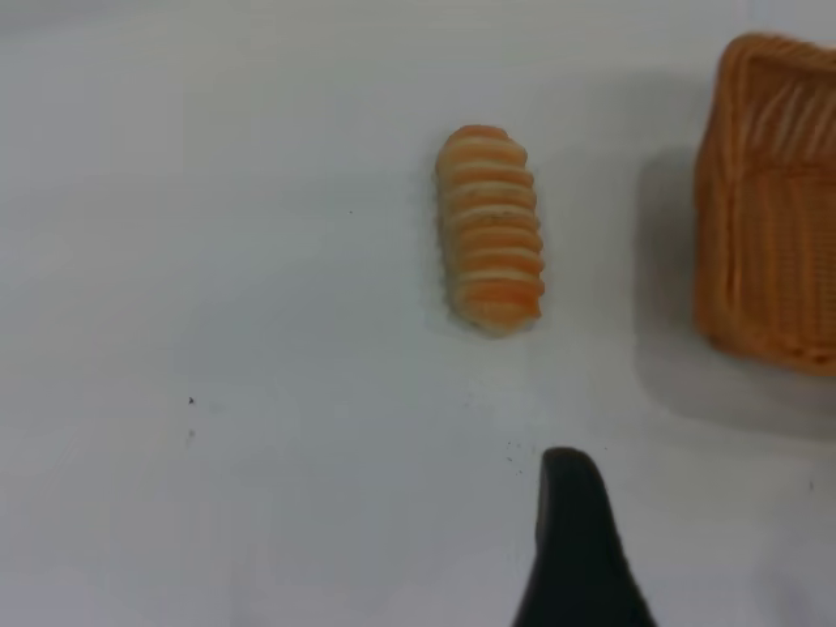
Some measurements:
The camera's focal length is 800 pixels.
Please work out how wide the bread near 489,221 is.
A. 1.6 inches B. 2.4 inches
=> B. 2.4 inches
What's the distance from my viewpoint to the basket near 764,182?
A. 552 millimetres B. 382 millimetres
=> A. 552 millimetres
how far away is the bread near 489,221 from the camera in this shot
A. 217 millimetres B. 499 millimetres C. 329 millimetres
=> B. 499 millimetres
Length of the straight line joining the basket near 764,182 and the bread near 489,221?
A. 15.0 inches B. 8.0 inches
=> B. 8.0 inches
